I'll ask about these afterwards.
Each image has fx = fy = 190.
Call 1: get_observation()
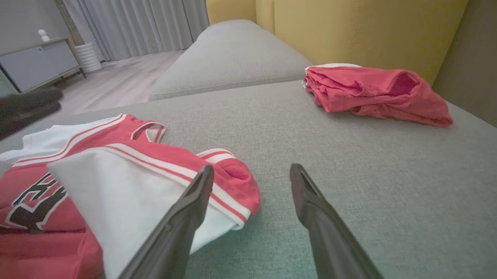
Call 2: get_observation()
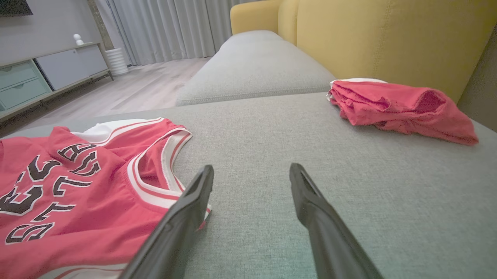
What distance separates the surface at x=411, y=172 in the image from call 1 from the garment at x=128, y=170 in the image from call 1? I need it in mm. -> 251
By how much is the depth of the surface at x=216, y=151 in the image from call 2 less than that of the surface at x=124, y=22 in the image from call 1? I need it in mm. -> 2709
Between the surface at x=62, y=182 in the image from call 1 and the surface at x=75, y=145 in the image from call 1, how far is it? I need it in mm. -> 139
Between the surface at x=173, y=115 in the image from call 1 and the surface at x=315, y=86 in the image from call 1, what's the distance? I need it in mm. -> 228
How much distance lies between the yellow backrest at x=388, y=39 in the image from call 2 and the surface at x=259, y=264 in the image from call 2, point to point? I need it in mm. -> 593
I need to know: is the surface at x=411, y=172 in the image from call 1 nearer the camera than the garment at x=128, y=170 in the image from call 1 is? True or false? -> false
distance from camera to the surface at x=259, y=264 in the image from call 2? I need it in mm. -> 146
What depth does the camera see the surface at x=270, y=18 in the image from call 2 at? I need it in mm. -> 2298
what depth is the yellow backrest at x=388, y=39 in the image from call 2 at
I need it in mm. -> 459
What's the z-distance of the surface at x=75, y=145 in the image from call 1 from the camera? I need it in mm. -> 237
